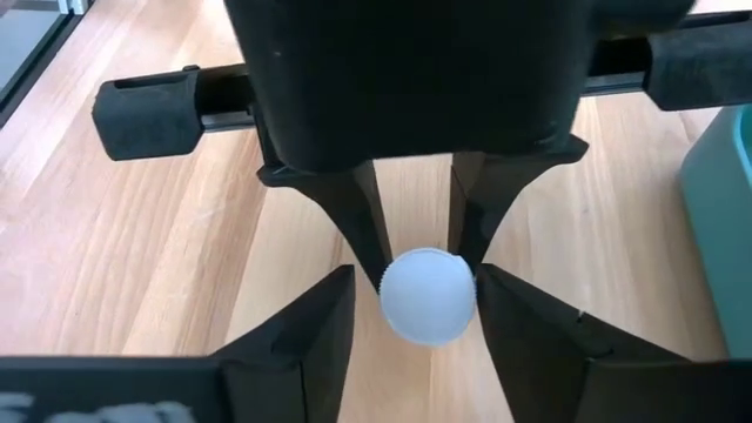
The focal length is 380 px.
**Width across the white cap, please. Give it in cm. Digits only.**
2.5

**How far would I have to move to get from the white cap at (427, 289) to the teal bin at (717, 169) in a straight line (cm)? Digits only.**
15.1

**Could you figure out which of the white cap and the teal bin is farther away?**
teal bin

